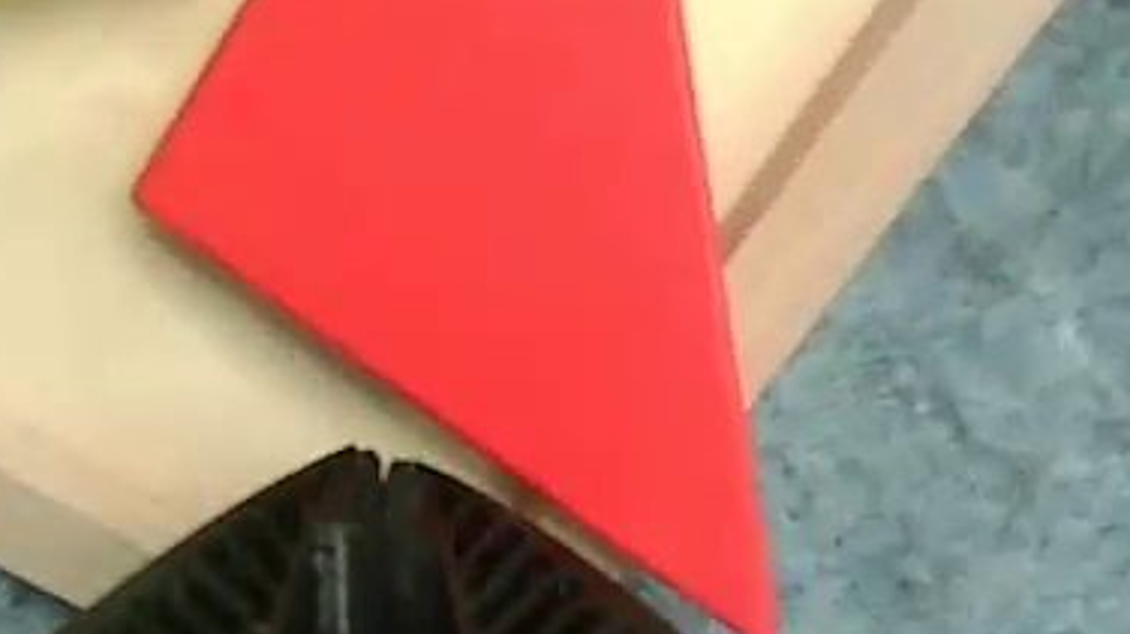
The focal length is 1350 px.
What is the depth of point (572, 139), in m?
0.111
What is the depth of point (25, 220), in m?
0.122
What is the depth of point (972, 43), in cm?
11.0
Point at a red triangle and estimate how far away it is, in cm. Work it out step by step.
Pixel: (434, 142)
Edges: (156, 153), (685, 72)
Size in the image = sqrt((685 - 156)^2 + (153 - 72)^2) = 535 px
Physical size ≈ 4.4 cm
Depth = focal length * physical size / size in the image = 1350 * 4.4 / 535 = 11.1 cm
